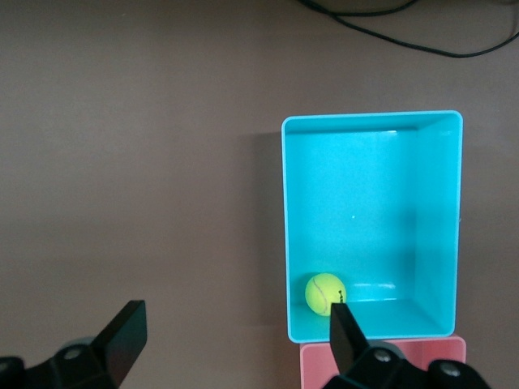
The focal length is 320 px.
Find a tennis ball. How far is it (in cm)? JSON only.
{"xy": [324, 294], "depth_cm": 48.0}
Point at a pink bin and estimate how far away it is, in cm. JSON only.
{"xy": [438, 350], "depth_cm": 50.9}
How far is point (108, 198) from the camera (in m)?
0.526
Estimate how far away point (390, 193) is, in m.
0.523
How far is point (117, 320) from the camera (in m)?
0.128
